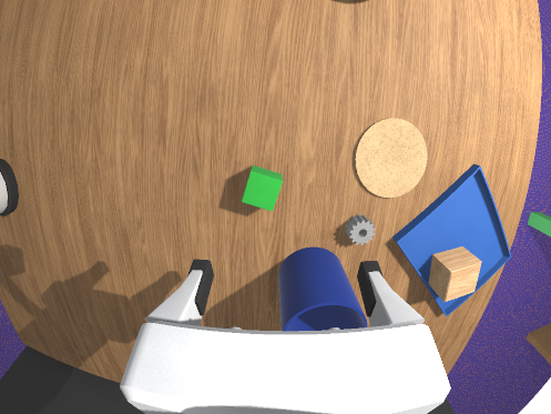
TCP lateral offset to pixel [171, 26] ... 12.5 cm to the left
delta to the mug (gripper frame) ... 2.8 cm to the right / 9.3 cm down / 6.4 cm forward
planar TCP move to the block seen at [453, 273] ... 20.7 cm to the right / 12.8 cm down
left or right from the gripper to the tray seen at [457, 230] ... Right
